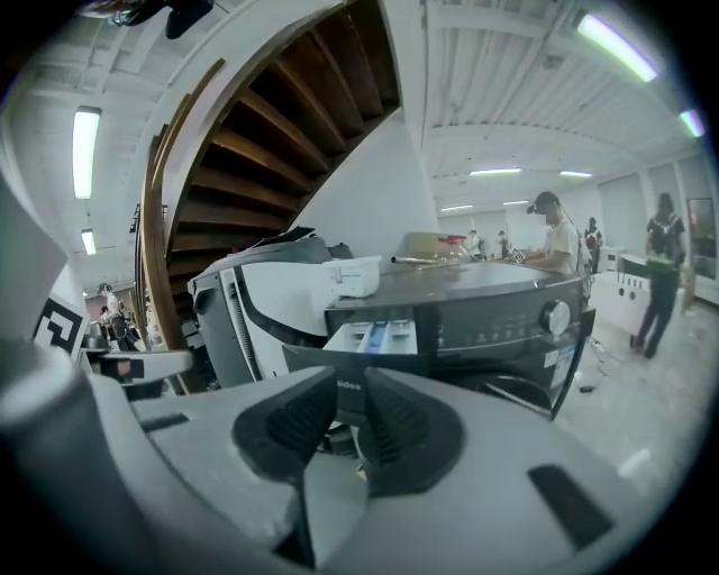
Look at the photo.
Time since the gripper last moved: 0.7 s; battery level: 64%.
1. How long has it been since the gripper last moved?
It has been 0.7 s since the gripper last moved.
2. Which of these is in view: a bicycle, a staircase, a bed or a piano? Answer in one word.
Staircase
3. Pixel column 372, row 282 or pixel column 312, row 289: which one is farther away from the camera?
Pixel column 312, row 289
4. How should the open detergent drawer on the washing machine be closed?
Push it gently and straight in by its front panel until it sits flush.
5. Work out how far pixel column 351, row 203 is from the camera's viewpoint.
64.9 inches
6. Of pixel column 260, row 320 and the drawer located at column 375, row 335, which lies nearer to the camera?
The drawer located at column 375, row 335
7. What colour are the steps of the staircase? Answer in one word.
Brown
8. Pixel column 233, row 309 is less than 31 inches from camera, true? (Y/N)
Y
